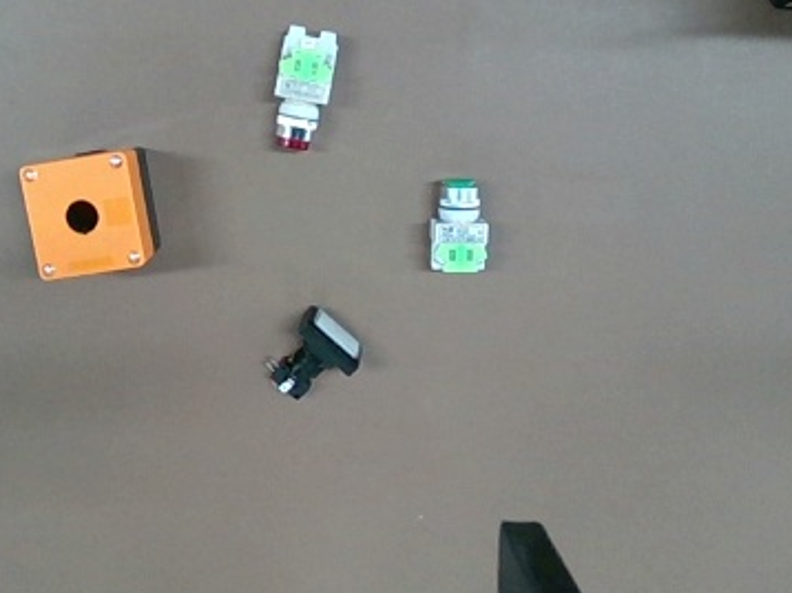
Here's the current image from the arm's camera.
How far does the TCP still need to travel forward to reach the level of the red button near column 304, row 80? About 43.2 centimetres.
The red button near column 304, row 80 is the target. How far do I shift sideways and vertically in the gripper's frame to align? 0.9 centimetres right / 12.1 centimetres up.
